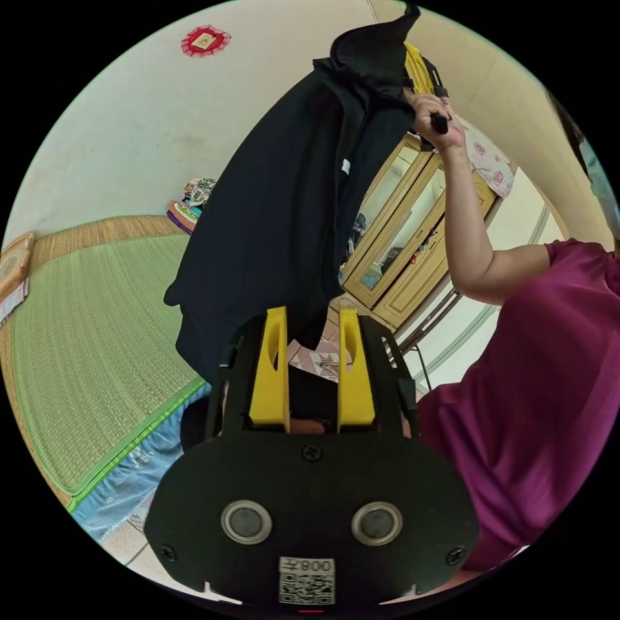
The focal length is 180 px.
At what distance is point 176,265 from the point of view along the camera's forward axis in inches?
36.70

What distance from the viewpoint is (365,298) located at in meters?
2.353

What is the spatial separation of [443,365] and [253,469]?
2651 millimetres

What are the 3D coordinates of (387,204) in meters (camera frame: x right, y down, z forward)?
(0.923, -1.384, 1.899)

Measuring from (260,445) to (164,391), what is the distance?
70.2cm

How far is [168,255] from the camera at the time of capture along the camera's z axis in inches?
37.24

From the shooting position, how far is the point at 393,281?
7.052ft

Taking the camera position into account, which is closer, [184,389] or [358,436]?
[358,436]

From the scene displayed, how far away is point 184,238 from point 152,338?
0.898 metres

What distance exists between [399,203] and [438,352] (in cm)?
194.8

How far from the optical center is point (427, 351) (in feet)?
6.630

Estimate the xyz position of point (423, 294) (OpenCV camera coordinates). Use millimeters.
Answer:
(1421, -275, 2092)

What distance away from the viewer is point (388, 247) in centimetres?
213.3

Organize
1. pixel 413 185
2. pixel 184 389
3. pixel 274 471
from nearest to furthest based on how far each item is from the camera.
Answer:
pixel 274 471 < pixel 184 389 < pixel 413 185

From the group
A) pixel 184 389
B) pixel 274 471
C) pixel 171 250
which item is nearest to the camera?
pixel 274 471

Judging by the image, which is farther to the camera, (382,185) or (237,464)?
(382,185)

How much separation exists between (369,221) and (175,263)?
2182 millimetres

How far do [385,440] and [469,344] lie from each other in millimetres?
2633

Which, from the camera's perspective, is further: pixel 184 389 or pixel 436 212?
pixel 436 212

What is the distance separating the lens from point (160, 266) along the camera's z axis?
0.842m

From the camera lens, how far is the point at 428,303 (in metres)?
2.029

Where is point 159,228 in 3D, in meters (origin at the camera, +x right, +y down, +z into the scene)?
(-1.261, -0.711, 1.059)

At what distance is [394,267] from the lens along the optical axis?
6.810ft
